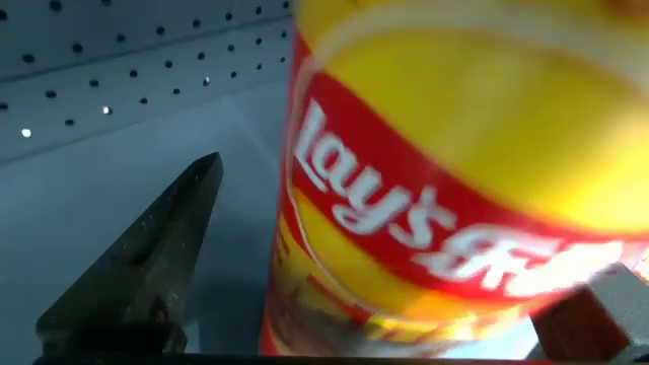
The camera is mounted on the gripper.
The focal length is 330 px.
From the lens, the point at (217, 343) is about 17 cm away.
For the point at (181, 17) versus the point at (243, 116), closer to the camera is the point at (181, 17).
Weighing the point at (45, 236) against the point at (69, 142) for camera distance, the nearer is the point at (45, 236).
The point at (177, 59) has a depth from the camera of 24 cm.
